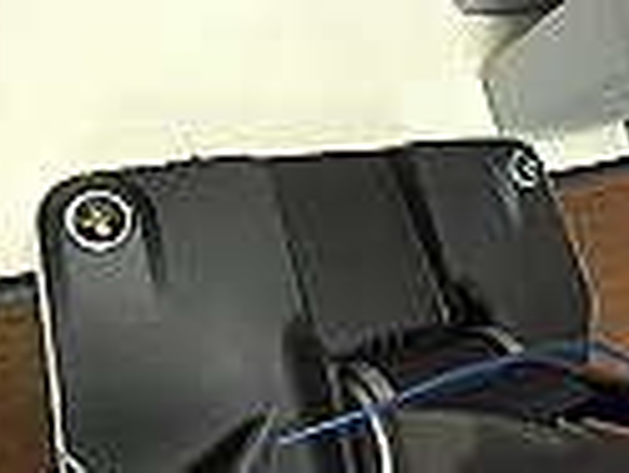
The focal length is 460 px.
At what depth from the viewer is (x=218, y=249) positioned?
46.6cm

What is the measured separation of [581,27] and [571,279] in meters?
0.460

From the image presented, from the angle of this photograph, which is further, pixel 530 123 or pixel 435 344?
pixel 530 123

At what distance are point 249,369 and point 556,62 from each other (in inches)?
31.13

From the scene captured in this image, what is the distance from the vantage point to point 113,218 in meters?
0.435

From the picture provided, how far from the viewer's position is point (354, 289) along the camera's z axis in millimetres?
524

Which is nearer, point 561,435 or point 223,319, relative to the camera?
point 561,435

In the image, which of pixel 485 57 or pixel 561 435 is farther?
pixel 485 57

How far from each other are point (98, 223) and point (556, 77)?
82.6 centimetres

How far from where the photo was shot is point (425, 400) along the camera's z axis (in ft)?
1.183

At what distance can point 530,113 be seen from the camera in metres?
0.913

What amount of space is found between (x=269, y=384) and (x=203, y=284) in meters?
0.116

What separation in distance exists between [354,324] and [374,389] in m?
0.126

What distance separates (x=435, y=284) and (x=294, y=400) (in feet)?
0.750

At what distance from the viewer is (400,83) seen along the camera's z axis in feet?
3.038

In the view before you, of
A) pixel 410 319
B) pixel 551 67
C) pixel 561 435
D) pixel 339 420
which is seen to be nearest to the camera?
pixel 561 435

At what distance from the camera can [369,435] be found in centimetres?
38.2

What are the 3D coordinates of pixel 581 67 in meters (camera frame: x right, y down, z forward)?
(0.470, -0.298, 0.776)

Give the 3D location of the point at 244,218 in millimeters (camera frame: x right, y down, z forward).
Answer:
(-73, -18, 482)

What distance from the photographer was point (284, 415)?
1.392ft

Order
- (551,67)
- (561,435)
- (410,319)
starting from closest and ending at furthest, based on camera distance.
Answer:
(561,435) → (410,319) → (551,67)

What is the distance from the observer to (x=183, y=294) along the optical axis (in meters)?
0.445

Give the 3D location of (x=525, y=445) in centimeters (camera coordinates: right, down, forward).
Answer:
(11.7, 11.6, 24.7)
